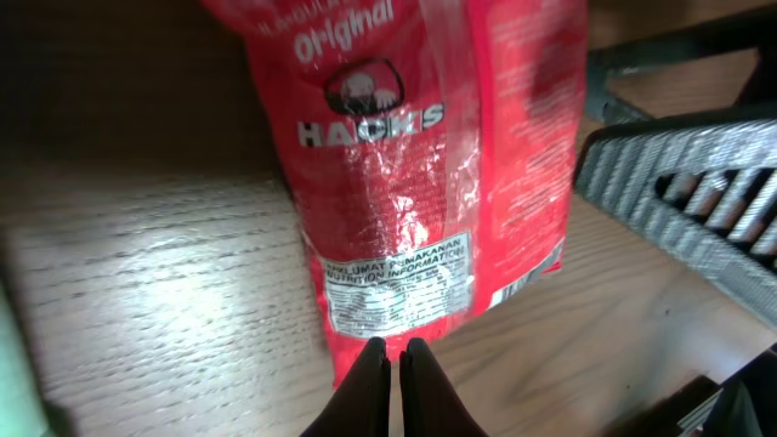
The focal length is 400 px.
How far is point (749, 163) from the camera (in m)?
0.07
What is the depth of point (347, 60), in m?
0.08
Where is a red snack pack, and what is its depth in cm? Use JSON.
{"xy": [421, 90], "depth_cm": 8.6}
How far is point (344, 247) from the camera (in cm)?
10.3
